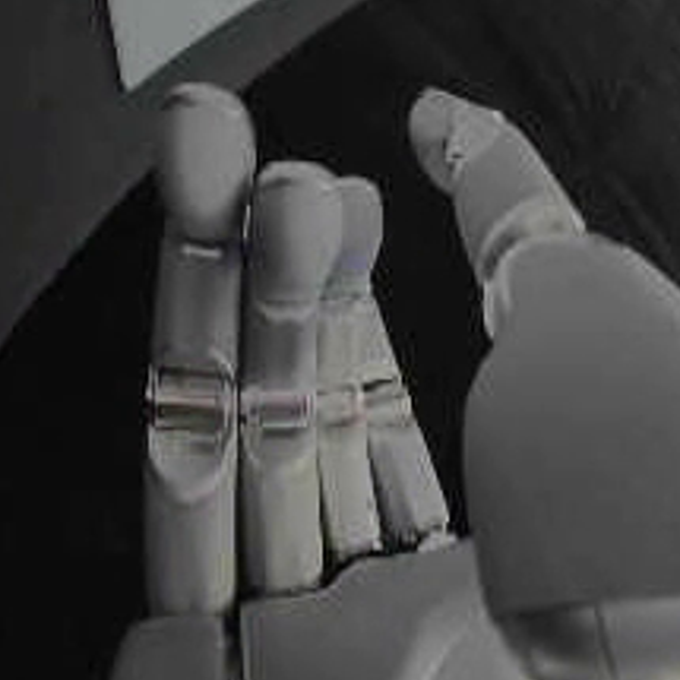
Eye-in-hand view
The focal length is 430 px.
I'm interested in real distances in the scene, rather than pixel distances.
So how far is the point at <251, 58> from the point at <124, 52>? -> 11.4 cm
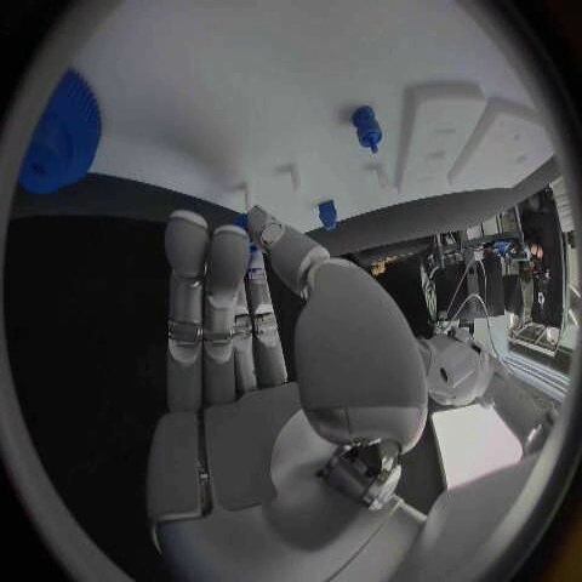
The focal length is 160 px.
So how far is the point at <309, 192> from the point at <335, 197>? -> 3.3 cm
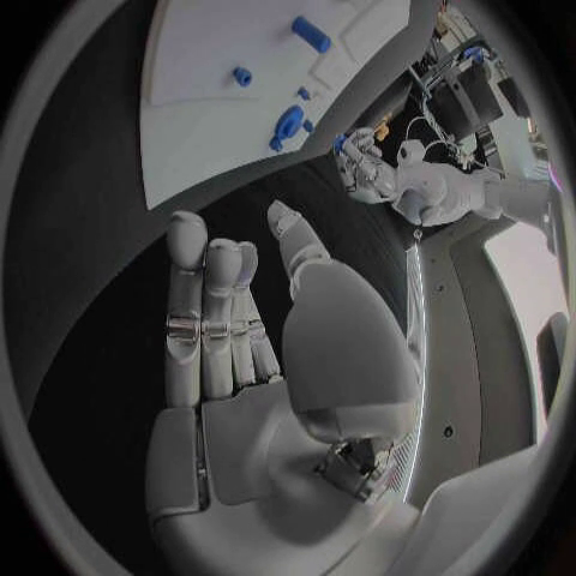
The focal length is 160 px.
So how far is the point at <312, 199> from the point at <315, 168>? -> 39.6 cm
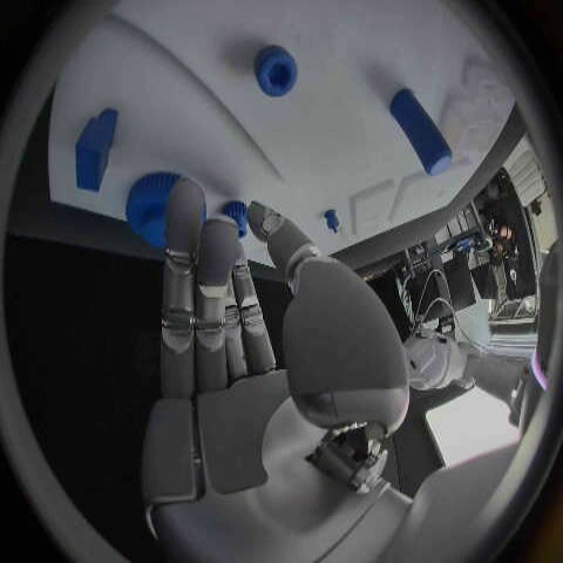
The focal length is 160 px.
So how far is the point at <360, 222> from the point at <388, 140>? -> 12.5 cm
